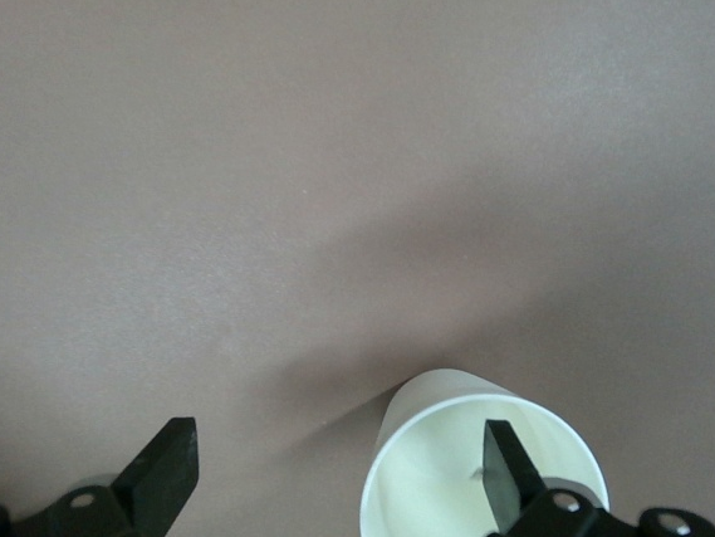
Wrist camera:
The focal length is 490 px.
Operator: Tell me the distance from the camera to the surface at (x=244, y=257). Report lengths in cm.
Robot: 23.4 centimetres
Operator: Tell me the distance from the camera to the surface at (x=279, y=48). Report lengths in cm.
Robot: 23.2 centimetres
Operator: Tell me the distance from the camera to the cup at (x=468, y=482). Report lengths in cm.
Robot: 22.6 centimetres
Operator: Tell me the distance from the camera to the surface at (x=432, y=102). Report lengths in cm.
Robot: 23.0 centimetres
